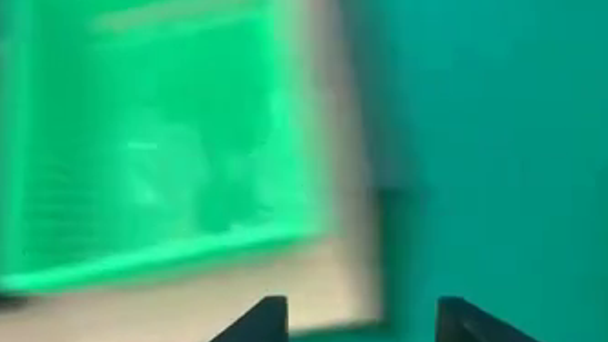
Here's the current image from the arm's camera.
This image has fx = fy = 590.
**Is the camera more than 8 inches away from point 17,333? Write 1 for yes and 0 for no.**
1

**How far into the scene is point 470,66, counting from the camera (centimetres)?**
32.6

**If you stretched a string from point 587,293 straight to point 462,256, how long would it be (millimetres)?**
57

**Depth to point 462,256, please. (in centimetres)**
28.1

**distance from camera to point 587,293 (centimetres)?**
26.4

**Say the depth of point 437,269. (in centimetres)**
28.1

